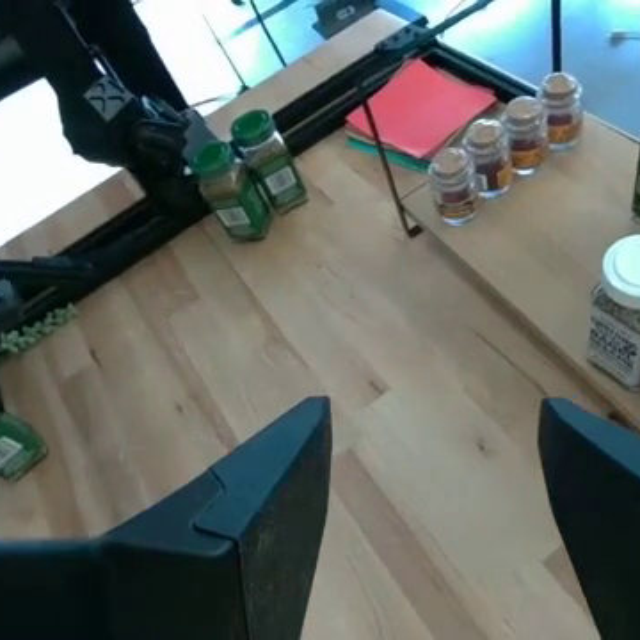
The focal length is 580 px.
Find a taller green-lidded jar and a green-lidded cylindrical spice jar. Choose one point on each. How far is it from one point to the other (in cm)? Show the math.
Taller green-lidded jar: pixel (256, 139), depth: about 57.7 cm
Green-lidded cylindrical spice jar: pixel (228, 189), depth: about 57.8 cm
Difference across the image: about 5.7 cm
Depth difference = 57.8 - 57.7 = 0.1 cm
Total distance = sqrt(difference across the image^2 + depth difference^2) = sqrt(5.7^2 + 0.1^2) = 5.7 cm
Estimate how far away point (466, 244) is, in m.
0.50
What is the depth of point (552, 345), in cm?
43.7
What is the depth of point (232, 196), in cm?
58.3
